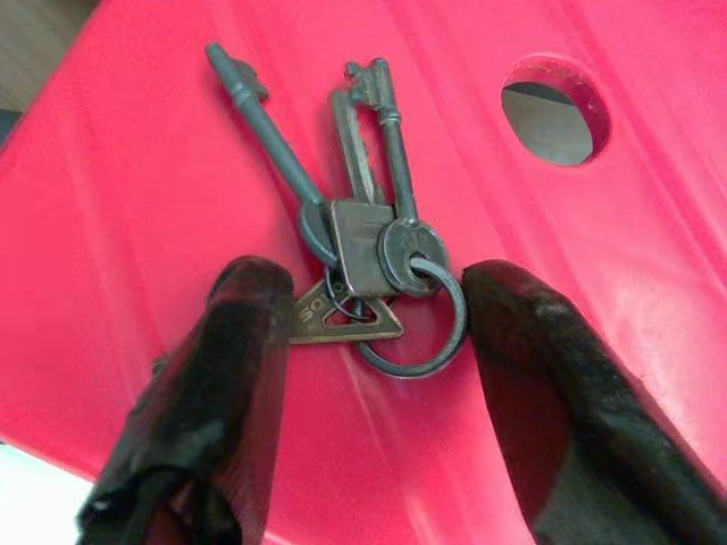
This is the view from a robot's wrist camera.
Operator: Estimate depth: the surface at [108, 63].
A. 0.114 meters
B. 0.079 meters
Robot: A. 0.114 meters
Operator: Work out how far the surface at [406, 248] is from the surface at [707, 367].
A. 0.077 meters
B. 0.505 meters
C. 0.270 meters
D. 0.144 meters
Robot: A. 0.077 meters
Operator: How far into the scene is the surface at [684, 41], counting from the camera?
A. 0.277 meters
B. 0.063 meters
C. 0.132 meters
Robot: C. 0.132 meters
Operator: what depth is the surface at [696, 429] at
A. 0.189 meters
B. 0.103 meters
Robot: B. 0.103 meters
